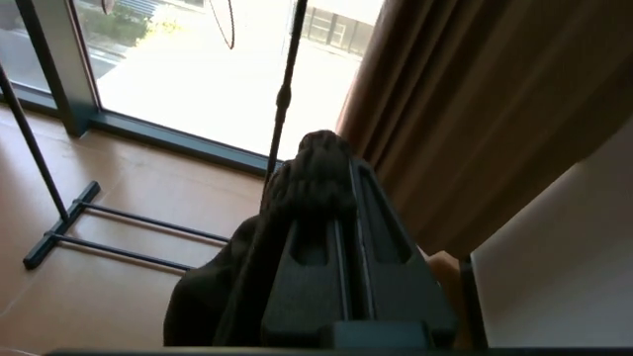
Query: Let me know whether pixel (151,38) is farther from the camera than 0.6 m.
(a) Yes
(b) No
Result: (a)
Query: Distance of pixel (214,134) from camera < 2.7 m?
(a) Yes
(b) No
Result: (a)
Query: Depth of pixel (33,293) from the viewer?
(a) 4.31 m
(b) 2.11 m
(c) 1.03 m
(d) 8.80 m
Result: (c)
Query: Estimate the distance between the camera and pixel (147,124).
(a) 1.60 m
(b) 2.61 m
Result: (a)
Query: I need to know which of pixel (139,114) and pixel (235,74) is farther from the camera.
(a) pixel (235,74)
(b) pixel (139,114)
Result: (b)
Query: Say the depth of pixel (67,212).
(a) 2.65 m
(b) 5.69 m
(c) 1.23 m
Result: (c)
Query: Determine the distance from pixel (33,293) to pixel (151,38).
(a) 0.15 m
(b) 0.55 m
(c) 0.29 m
(d) 1.05 m
Result: (d)
